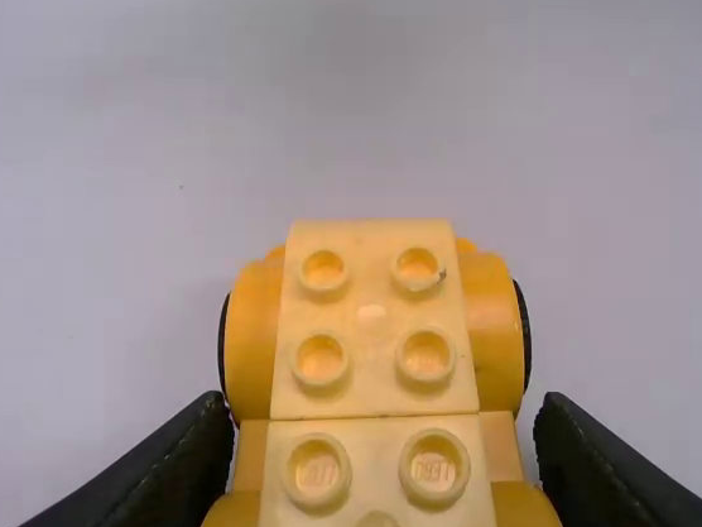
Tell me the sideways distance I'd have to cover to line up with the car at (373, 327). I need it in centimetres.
Left 0.1 centimeters.

